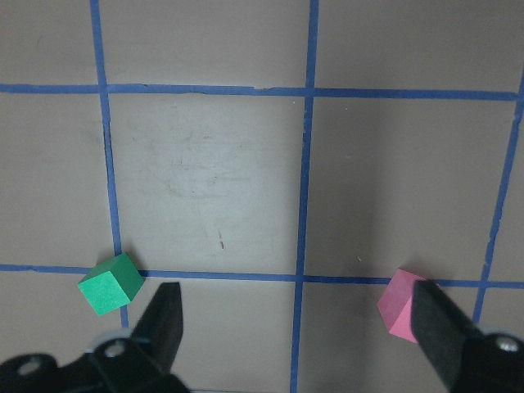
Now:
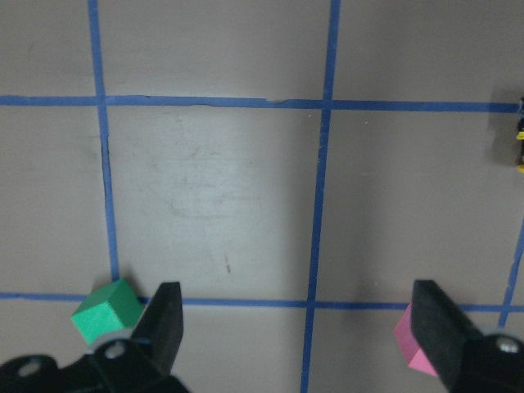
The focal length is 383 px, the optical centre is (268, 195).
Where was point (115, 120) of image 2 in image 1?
[116, 107]
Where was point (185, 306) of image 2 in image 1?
[182, 280]
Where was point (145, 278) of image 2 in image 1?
[145, 252]
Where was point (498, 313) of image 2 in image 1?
[476, 289]
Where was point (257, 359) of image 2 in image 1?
[249, 329]
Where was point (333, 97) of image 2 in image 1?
[315, 85]
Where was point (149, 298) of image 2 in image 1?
[149, 272]
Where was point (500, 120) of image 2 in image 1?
[474, 107]
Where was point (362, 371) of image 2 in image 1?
[347, 342]
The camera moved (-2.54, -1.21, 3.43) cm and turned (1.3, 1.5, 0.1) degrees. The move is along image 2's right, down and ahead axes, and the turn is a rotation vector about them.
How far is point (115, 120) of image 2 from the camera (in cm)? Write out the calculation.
In image 1: (116, 107)
Lens distortion: small
Without the rotation = (116, 107) rotated by (-1.3, -1.5, -0.1) degrees = (105, 115)
Shift in x = 105 - 115 = -10 px
Pixels from centre = 105 - 268 = -163 px
Depth = (focal length * move right - pixels from centre * move ahead) / shift = (383 * (-2.54) - (-163) * 3.43) / (-10) = (-972.82 - (-559.09)) / (-10) = -413.73 / (-10) = 41.4 cm
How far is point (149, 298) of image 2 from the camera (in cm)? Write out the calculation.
In image 1: (149, 272)
Lens distortion: small
Without the rotation = (149, 272) rotated by (-1.3, -1.5, -0.1) degrees = (137, 282)
Shift in y = 282 - 298 = -16 px
Pixels from centre = 282 - 195 = 87 px
Depth = (focal length * move down - pixels from centre * move ahead) / shift = (383 * (-1.21) - 87 * 3.43) / (-16) = (-463.43 - 298.41) / (-16) = -761.84 / (-16) = 47.6 cm
